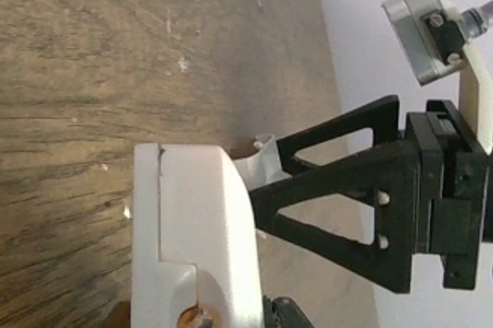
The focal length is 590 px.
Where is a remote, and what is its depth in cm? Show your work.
Location: (191, 253)
Endpoints: (131, 310), (262, 310)
Apparent size = 262 - 131 = 131 px
True size: about 1.9 cm
Distance = focal length * true size / apparent size = 590 * 1.9 / 131 = 8.6 cm
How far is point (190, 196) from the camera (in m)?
0.09
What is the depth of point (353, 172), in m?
0.26
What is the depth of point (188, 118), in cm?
24.4
